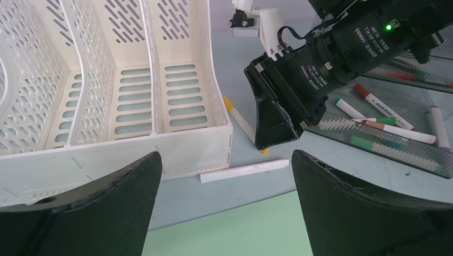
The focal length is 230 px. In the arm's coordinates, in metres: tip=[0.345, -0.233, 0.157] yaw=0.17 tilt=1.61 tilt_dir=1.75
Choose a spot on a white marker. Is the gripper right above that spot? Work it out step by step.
White marker: at (342, 104)
Going straight down, the gripper lands at: (218, 231)
Error right in the image ≈ 0.202 m
Error up in the image ≈ 0.202 m
Image right, in the arm's axes = (cos(yaw), sin(yaw)) = (cos(0.17), sin(0.17)) = (0.986, 0.169)
Image up, in the arm's axes = (-sin(yaw), cos(yaw)) = (-0.169, 0.986)
Move = error right * image right + error up * image up = 0.202 * (0.986, 0.169) + 0.202 * (-0.169, 0.986) = (0.165, 0.233) m
New position = tip + move = (0.345, -0.233) + (0.165, 0.233) = (0.510, 0.000) m
Length of the move = sqrt(0.165^2 + 0.233^2) = 0.286 m
Lined up (within 0.02 m)? 0.286 >= 0.02, so no
